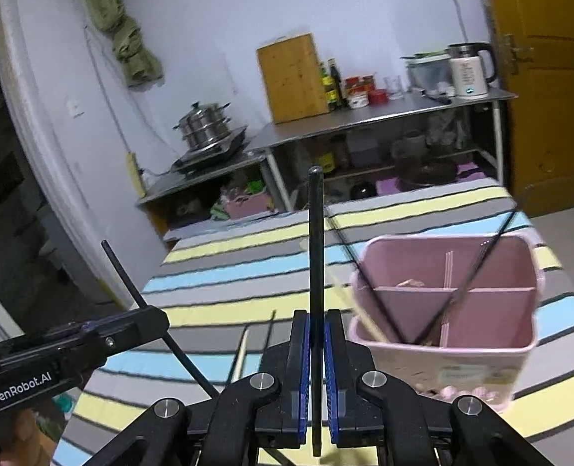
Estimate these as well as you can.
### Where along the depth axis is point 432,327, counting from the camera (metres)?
Maybe 0.217 m.

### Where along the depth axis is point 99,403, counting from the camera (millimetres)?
It's 374 mm away.

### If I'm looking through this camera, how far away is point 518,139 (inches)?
Roughly 42.7 in.

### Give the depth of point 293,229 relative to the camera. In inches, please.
It's about 24.3 in away.

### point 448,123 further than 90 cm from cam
Yep.

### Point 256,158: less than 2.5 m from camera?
Yep.

